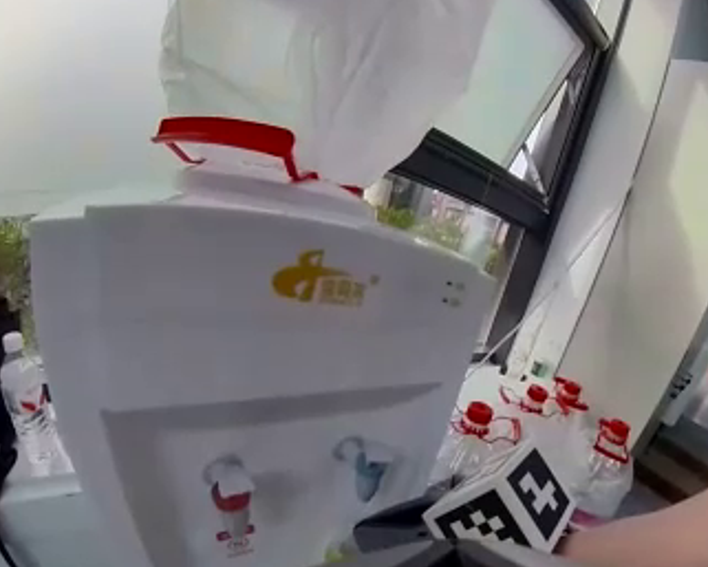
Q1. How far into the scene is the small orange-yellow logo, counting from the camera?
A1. Around 203 mm.

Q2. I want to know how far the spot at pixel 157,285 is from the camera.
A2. 168 mm.

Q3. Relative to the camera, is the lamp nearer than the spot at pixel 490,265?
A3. There isn't a lamp in this view.

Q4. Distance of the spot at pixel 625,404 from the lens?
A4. It's roughly 867 mm from the lens.

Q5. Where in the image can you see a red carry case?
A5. I don't see any red carry case in this image.

